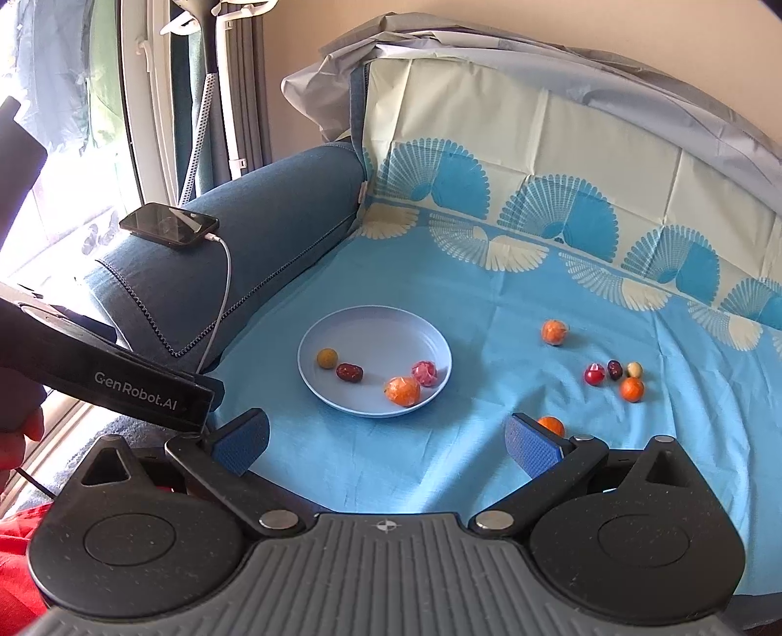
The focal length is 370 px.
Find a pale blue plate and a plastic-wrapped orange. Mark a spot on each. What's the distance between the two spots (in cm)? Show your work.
Pale blue plate: pixel (384, 341), depth ≈ 50.1 cm
Plastic-wrapped orange: pixel (403, 392), depth ≈ 40.8 cm
Offset in the image plane ≈ 5.8 cm
Depth offset = 50.1 - 40.8 = 9.3 cm
Total distance = √(offset in the image plane² + depth offset²) = √(5.8² + 9.3²) = 11.0 cm
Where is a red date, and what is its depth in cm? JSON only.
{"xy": [346, 372], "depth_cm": 43.9}
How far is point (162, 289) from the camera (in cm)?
37.5
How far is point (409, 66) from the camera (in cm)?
65.0
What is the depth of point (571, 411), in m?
0.42
